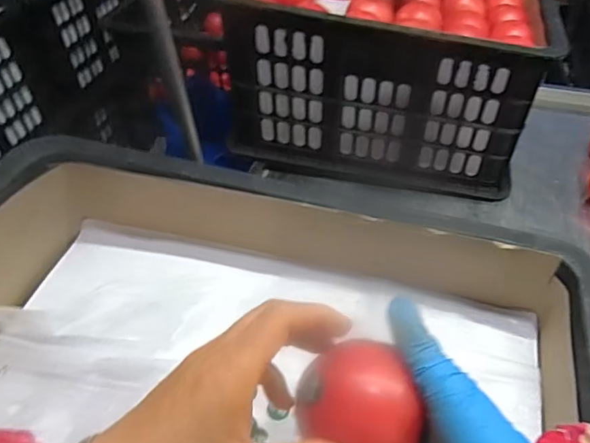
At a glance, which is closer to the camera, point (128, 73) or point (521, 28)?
point (521, 28)

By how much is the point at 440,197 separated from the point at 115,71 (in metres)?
0.92

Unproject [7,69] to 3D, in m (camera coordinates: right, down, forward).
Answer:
(-0.530, -0.287, 1.090)

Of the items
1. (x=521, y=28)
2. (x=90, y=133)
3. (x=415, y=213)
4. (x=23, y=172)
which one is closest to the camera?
(x=23, y=172)

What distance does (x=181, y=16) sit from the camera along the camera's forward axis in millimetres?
1429

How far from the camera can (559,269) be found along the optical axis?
1.253 ft

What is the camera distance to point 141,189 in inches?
20.52

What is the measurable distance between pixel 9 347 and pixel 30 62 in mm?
874

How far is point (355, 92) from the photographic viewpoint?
0.74 meters

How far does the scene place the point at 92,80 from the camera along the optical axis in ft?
4.29

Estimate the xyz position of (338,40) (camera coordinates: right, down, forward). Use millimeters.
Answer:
(65, -242, 691)

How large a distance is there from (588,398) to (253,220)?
1.140 ft

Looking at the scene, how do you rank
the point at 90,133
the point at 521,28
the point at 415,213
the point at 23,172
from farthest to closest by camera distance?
1. the point at 90,133
2. the point at 415,213
3. the point at 521,28
4. the point at 23,172

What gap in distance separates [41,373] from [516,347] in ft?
1.23

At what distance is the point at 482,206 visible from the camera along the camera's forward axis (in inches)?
31.42

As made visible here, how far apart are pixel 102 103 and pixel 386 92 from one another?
875 millimetres

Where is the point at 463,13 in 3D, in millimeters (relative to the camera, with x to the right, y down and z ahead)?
(262, -315, 750)

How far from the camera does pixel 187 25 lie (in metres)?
1.46

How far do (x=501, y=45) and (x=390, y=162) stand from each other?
0.844ft

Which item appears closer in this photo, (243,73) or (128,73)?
(243,73)

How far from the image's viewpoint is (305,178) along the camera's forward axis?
34.05 inches

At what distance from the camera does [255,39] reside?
2.388 ft
